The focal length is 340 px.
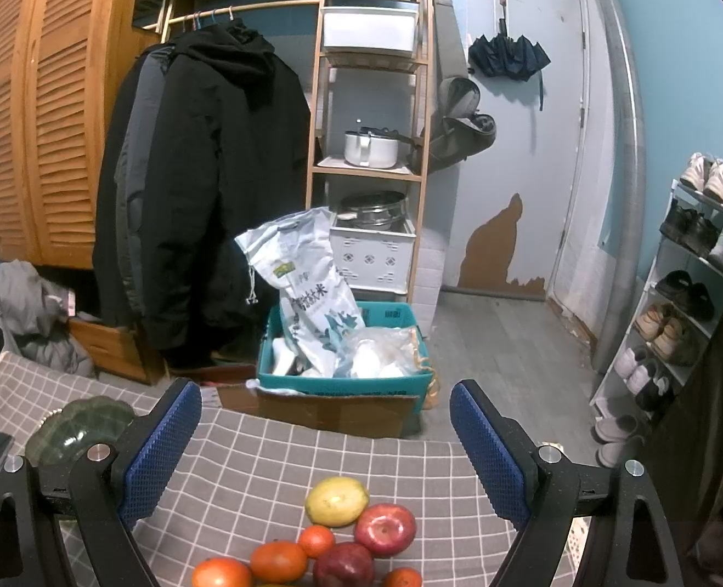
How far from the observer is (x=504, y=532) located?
35.1cm

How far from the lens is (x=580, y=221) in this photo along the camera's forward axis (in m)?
1.520

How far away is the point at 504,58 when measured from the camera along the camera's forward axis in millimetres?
1137

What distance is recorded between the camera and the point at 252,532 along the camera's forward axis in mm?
334

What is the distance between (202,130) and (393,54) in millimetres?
488

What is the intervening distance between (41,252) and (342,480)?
1.136 meters

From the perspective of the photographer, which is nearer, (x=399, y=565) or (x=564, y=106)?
(x=399, y=565)

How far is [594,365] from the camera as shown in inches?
49.89

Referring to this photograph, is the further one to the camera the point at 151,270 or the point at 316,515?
the point at 151,270

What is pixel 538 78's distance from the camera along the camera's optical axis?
4.166 ft

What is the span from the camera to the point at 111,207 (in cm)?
61.0

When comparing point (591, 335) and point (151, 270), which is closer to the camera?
point (151, 270)

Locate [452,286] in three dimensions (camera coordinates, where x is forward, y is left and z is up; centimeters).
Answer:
(182.7, -50.2, 3.9)

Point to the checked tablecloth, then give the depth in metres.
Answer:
[254,465], 0.424 metres

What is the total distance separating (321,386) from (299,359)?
11.2cm

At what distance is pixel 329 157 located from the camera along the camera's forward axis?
0.968m

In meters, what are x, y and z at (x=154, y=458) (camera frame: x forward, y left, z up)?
(0.069, 0.053, -0.044)

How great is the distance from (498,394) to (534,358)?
33.8 centimetres
